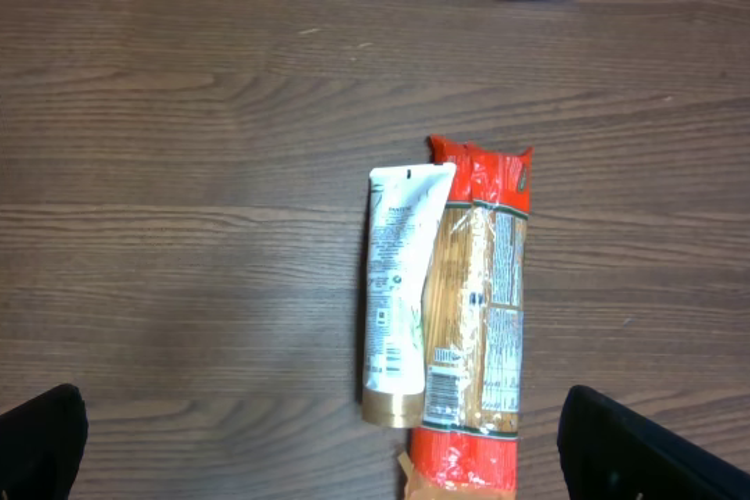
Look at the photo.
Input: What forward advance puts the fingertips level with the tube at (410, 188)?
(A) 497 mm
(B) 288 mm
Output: (B) 288 mm
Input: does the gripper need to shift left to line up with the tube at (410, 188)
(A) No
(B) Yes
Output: (A) No
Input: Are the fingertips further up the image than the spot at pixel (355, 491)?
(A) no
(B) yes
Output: (B) yes
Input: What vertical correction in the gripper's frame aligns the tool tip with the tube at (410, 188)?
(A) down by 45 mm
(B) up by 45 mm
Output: (A) down by 45 mm
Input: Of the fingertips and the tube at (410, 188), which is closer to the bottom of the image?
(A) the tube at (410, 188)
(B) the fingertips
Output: (B) the fingertips
